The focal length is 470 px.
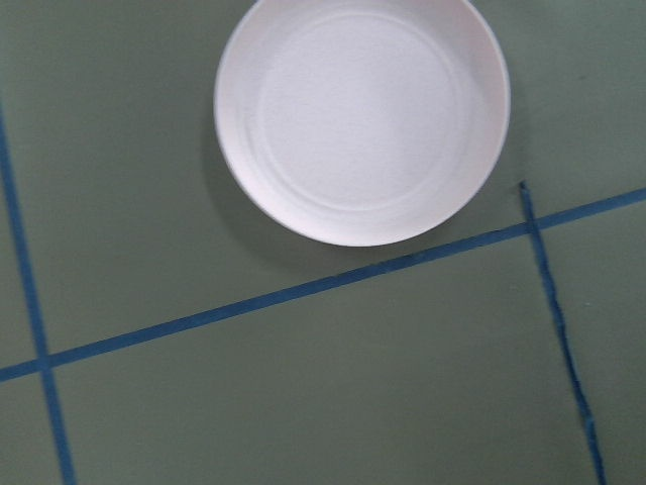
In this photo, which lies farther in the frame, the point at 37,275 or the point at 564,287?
the point at 564,287

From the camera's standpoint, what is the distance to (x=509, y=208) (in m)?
0.376

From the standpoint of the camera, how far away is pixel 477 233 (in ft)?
1.222

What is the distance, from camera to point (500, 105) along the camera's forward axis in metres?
0.359

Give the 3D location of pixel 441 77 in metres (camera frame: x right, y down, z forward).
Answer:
(0.092, -0.131, 0.366)

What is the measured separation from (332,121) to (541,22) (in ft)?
0.647

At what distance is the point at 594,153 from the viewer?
0.386m

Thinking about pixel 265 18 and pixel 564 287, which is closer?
pixel 265 18

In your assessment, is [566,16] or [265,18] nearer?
[265,18]

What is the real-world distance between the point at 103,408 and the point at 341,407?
0.175m

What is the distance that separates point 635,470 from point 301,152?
369 mm

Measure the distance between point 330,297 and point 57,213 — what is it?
21.0cm

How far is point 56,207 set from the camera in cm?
34.2

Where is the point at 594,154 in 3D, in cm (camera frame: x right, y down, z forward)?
(22.2, -7.5, 38.5)

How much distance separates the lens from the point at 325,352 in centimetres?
35.8

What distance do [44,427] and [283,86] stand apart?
12.01 inches

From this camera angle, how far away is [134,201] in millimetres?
346

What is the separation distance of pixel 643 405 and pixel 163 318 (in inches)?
15.23

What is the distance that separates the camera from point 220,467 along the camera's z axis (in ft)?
1.142

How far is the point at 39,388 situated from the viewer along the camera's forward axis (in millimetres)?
339

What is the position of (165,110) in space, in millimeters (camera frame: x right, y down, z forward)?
(-119, -101, 351)
